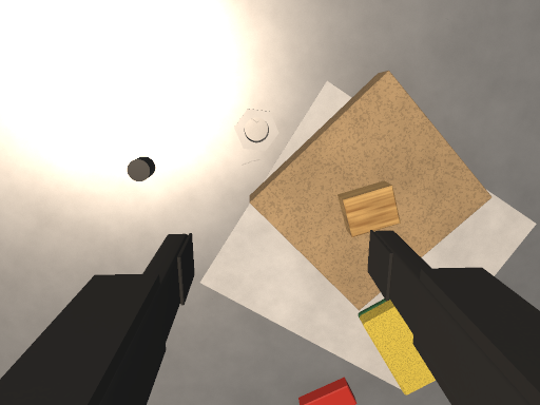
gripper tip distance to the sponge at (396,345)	337 mm
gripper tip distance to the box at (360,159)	234 mm
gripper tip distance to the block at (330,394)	370 mm
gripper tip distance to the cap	255 mm
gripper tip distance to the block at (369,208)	215 mm
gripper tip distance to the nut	229 mm
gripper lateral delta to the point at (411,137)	right: 140 mm
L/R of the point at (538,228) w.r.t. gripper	right
